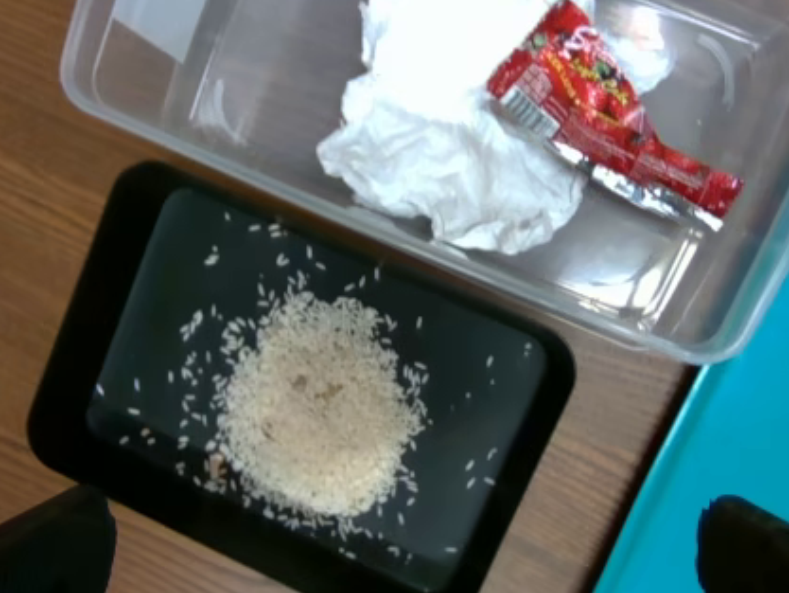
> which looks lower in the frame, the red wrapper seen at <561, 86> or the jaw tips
the jaw tips
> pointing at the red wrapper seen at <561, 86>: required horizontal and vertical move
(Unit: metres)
right 0.077 / up 0.034
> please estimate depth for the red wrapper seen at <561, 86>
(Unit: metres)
0.313
